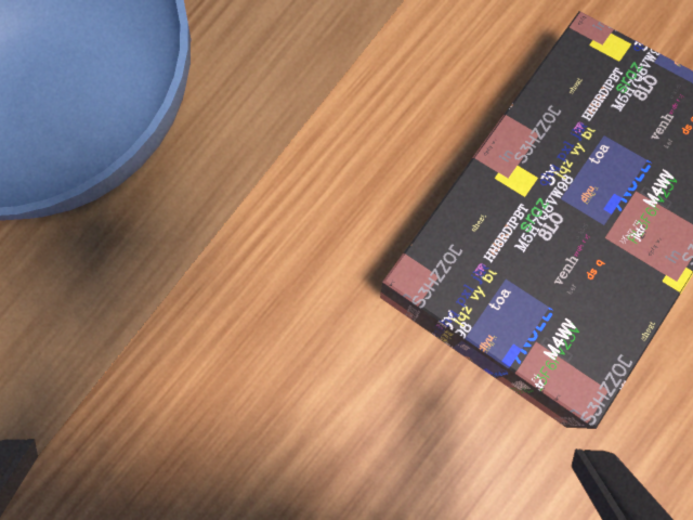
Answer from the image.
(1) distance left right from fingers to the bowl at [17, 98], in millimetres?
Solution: left 129 millimetres
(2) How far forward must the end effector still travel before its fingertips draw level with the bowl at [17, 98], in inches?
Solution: 6.9 inches
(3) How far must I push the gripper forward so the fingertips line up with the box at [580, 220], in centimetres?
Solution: 9.7 centimetres
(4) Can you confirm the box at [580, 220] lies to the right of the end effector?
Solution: yes
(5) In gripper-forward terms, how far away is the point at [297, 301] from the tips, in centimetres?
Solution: 11.6 centimetres
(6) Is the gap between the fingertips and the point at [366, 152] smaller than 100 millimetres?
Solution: no
